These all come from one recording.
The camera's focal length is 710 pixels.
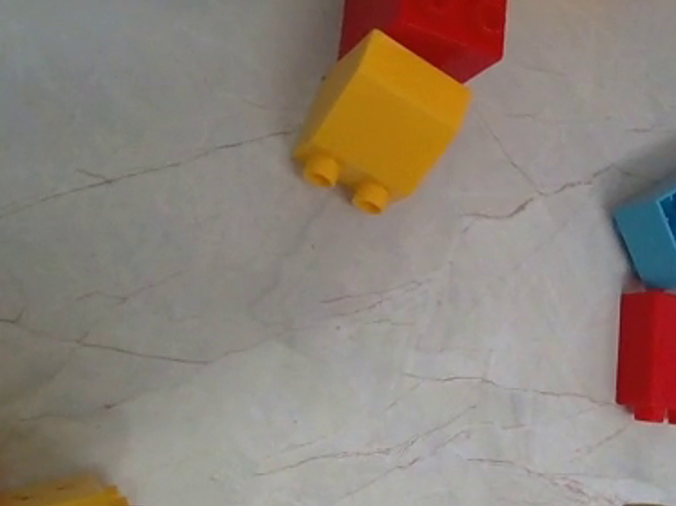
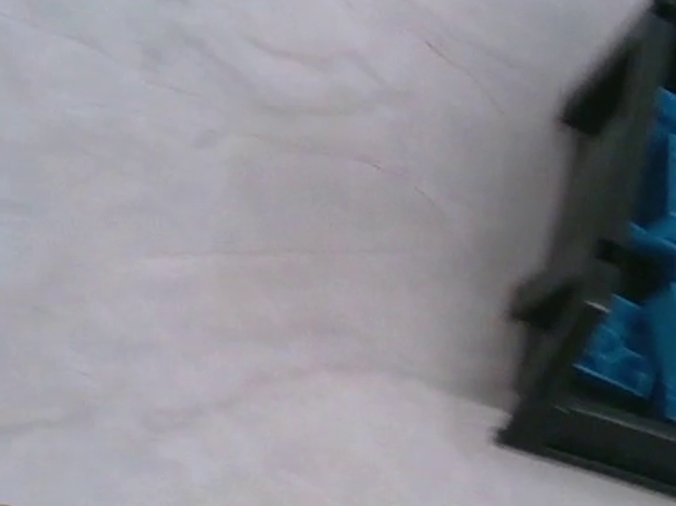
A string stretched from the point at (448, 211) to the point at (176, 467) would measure 0.142 m.
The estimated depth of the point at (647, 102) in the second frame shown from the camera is 0.221 m.
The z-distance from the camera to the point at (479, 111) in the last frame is 0.303 m.
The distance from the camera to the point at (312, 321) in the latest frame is 0.267 m.
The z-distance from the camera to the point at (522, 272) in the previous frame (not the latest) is 0.226 m.
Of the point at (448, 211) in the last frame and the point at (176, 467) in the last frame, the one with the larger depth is the point at (448, 211) in the last frame.
